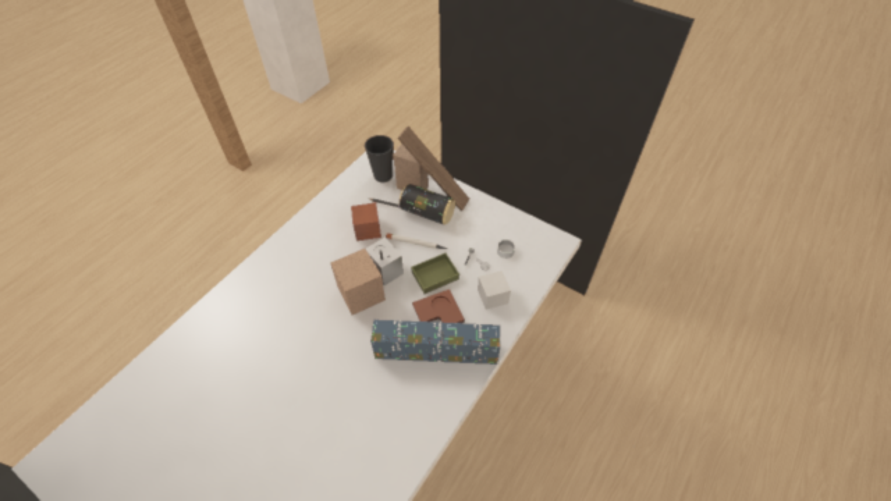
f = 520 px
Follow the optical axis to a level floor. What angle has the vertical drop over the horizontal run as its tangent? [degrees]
53 degrees

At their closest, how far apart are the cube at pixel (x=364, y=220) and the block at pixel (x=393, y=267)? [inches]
2.2 inches

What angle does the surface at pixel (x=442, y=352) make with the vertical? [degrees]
0 degrees

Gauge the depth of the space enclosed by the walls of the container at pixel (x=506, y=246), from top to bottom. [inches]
0.6 inches

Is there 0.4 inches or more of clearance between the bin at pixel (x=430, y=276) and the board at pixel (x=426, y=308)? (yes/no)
yes

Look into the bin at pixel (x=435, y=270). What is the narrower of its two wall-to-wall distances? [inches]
2.4 inches

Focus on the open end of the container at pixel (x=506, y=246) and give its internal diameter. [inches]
1.4 inches

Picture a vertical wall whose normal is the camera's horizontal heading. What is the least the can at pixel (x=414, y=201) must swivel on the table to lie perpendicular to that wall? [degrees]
65 degrees

